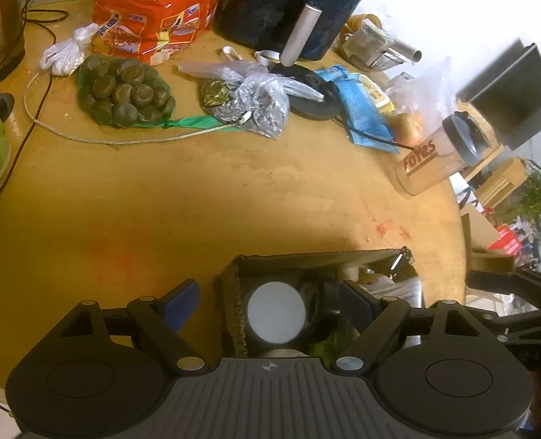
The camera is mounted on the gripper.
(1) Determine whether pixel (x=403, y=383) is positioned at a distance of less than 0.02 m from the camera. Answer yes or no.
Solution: no
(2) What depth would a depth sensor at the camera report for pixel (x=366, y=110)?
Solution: Pixel (x=366, y=110) sits about 0.439 m away.
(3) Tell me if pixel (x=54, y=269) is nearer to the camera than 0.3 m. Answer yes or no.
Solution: yes
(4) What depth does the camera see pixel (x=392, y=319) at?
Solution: About 0.079 m from the camera.
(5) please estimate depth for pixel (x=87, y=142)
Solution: Roughly 0.250 m from the viewpoint.
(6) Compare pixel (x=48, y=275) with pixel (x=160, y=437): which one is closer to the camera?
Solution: Pixel (x=160, y=437) is nearer.
